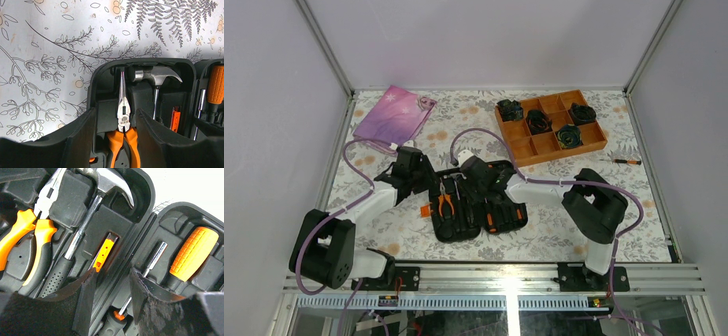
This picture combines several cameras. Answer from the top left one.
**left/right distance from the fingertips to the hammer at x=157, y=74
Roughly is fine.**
right: 2 inches

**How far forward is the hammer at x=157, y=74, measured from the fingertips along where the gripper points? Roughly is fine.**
2 inches

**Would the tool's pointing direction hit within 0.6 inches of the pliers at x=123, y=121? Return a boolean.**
false

